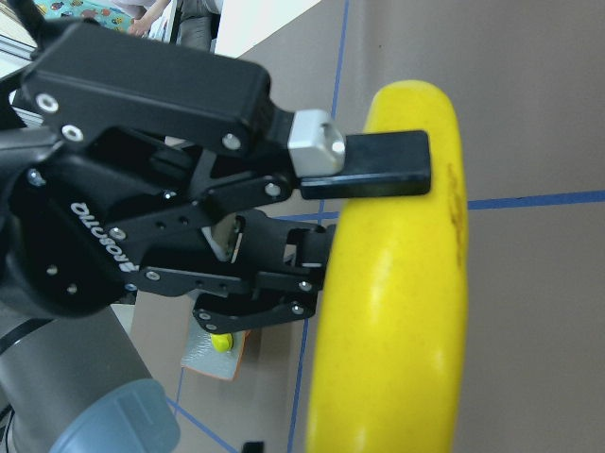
Point x=579, y=94 is how far from the camera in cm? Reply in plain English.
=> The distance from the camera to point x=579, y=94 is 40.2 cm.
Depth to point x=314, y=266, please. Report lengths in cm. Reply in plain English.
=> The distance from the camera to point x=314, y=266 is 20.3 cm.
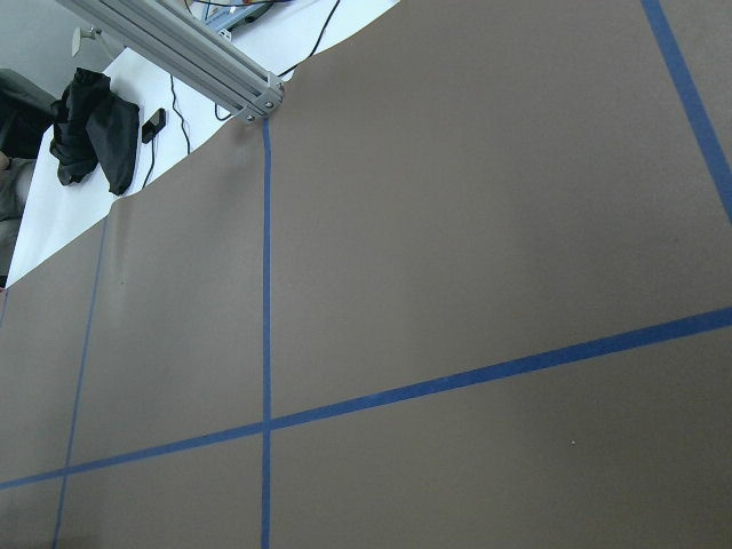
Point x=77, y=364 is how far from the camera in cm? Reply in plain English.
=> The distance from the camera to point x=77, y=364 is 77.1 cm.
Depth to point x=219, y=512, please. Report lengths in cm. Reply in plain English.
=> The distance from the camera to point x=219, y=512 is 49.4 cm.
